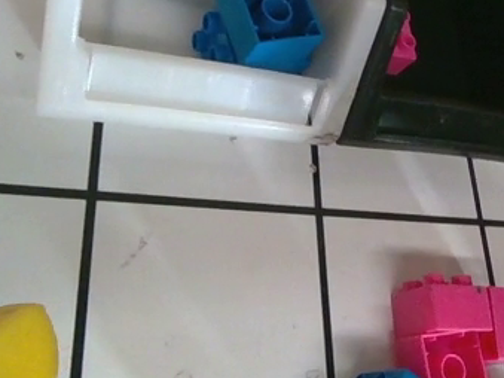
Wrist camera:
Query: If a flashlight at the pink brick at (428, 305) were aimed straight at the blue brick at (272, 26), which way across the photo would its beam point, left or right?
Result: left
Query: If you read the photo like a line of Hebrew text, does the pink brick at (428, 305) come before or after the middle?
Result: before
